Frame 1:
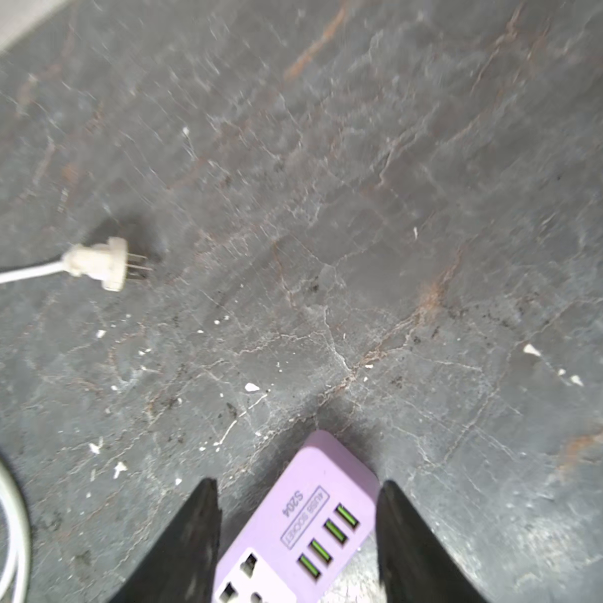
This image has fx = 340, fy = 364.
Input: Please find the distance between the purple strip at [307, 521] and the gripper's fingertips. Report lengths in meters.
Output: 0.095 m
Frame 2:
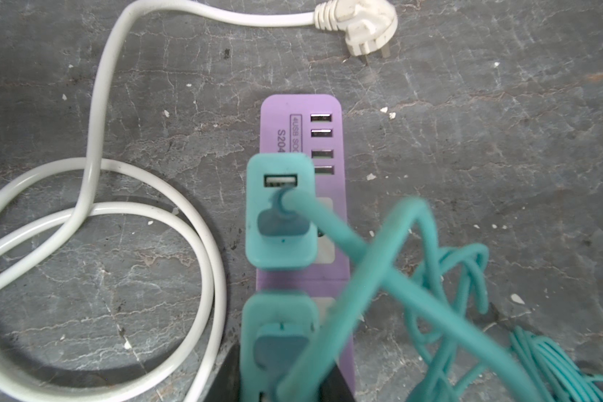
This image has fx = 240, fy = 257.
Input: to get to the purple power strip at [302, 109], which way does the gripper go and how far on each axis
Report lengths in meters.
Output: right 0.015 m, up 0.076 m and forward 0.096 m
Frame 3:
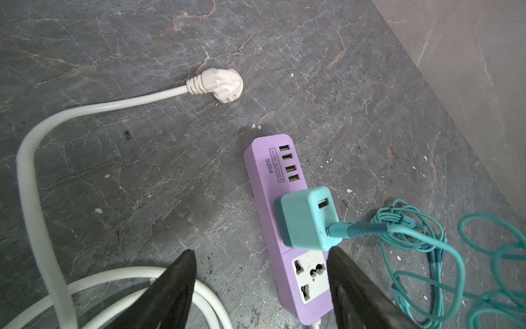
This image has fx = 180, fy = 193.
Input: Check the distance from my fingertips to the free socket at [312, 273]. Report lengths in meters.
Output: 0.103 m
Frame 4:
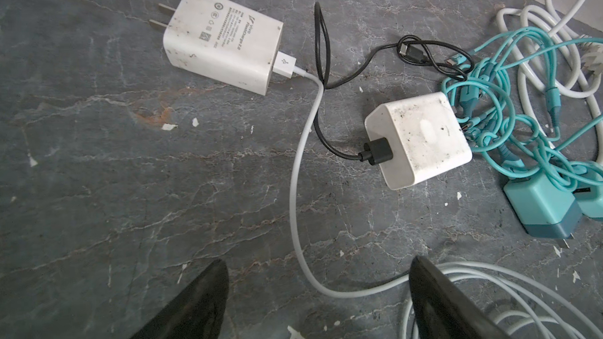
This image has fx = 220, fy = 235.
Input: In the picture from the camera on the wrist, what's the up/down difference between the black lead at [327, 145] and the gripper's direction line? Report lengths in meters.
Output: up 0.020 m
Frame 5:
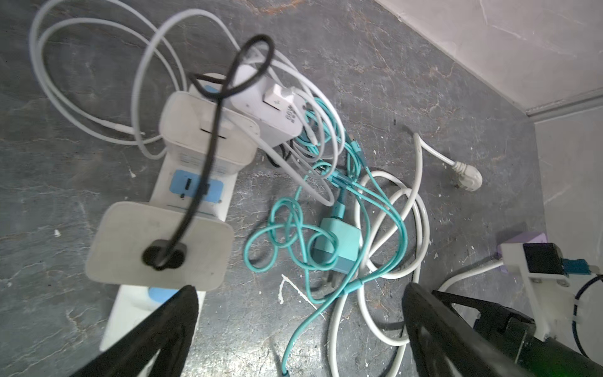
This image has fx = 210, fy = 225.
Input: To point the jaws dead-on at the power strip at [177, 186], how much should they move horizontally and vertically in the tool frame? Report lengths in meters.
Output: left 0.086 m and up 0.016 m
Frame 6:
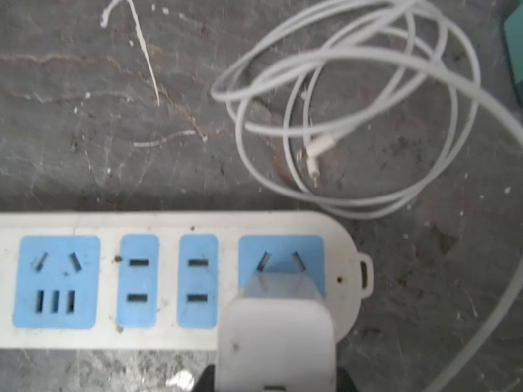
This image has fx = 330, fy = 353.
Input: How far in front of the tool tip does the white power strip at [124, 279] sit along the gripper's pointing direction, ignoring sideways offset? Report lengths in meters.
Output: 0.040 m
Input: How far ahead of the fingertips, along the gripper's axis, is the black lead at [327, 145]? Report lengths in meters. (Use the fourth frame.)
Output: 0.075 m
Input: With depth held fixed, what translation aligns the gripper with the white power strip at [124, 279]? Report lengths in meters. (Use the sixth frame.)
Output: left 0.057 m and up 0.001 m
